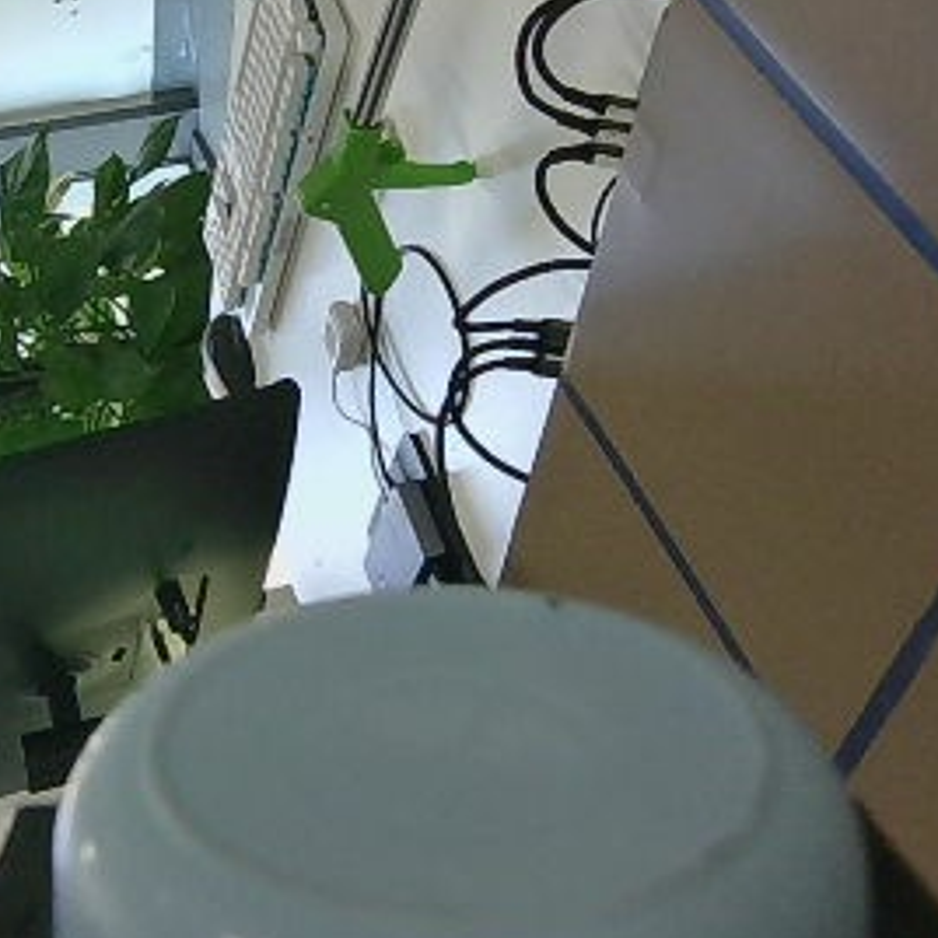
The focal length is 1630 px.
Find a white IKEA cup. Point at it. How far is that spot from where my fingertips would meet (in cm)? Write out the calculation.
Where the fingertips would meet: pixel (431, 873), depth ≈ 16.0 cm
White IKEA cup: pixel (432, 855), depth ≈ 10.2 cm
Ahead = object depth - fingertip depth = 10.2 - 16.0 = -5.8 cm
Right of the fingertips ≈ -0.4 cm
Down from the fingertips ≈ -2.2 cm
Straight-line distance = sqrt(ahead^2 + right^2 + down^2) = sqrt((-5.8)^2 + (-0.4)^2 + (-2.2)^2) = 6.2 cm
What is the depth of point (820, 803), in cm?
10.9
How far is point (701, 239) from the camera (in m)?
0.669
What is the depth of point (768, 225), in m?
0.624
